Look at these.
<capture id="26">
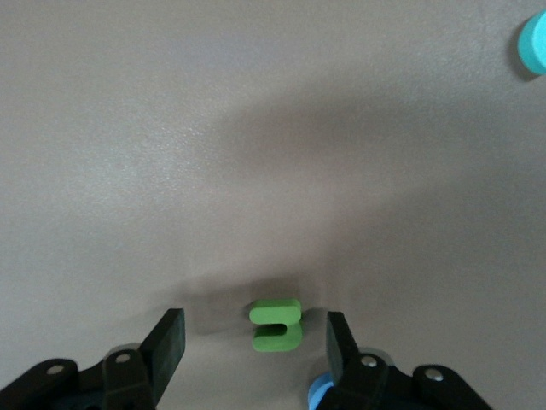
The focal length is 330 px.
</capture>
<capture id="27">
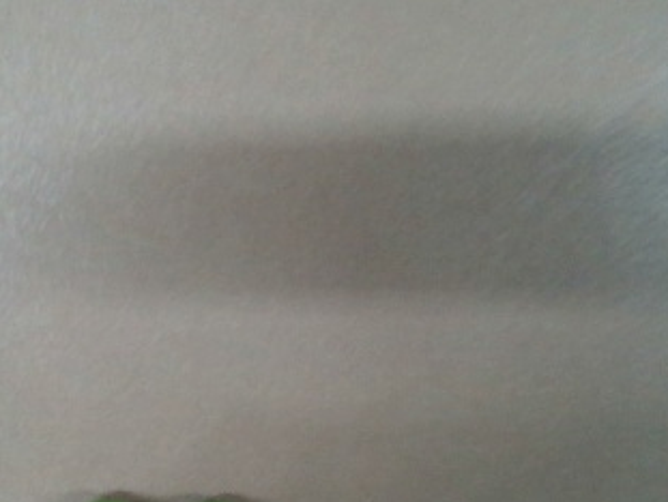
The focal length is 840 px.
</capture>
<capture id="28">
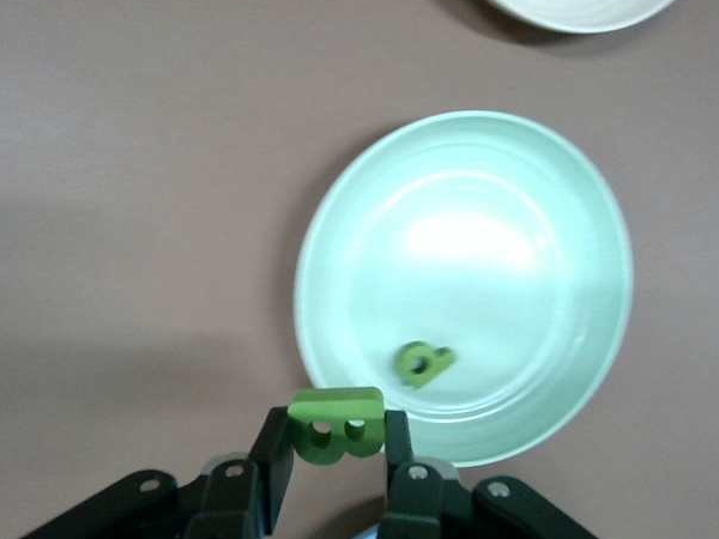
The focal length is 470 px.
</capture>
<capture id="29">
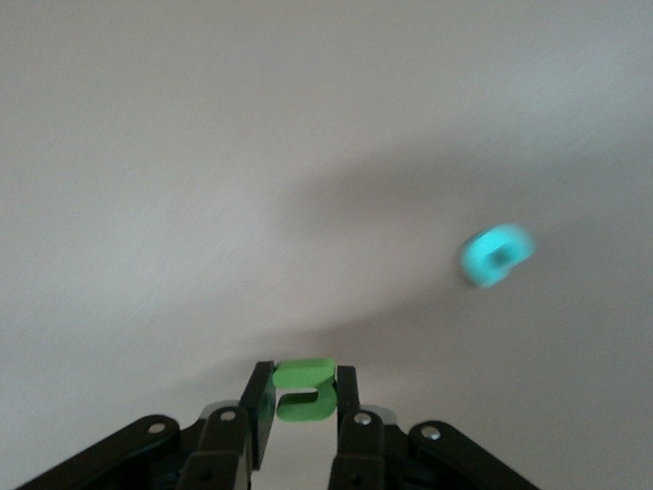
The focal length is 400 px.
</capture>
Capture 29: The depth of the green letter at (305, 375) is 15 cm.
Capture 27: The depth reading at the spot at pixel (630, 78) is 16 cm.
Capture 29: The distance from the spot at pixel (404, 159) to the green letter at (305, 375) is 10 cm.
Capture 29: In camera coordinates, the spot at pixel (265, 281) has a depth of 19 cm.
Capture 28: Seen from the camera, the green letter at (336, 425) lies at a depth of 15 cm.
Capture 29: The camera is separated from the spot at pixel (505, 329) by 19 cm.
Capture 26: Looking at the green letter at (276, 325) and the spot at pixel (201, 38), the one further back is the green letter at (276, 325).
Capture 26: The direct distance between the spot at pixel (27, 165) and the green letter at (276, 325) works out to 14 cm.
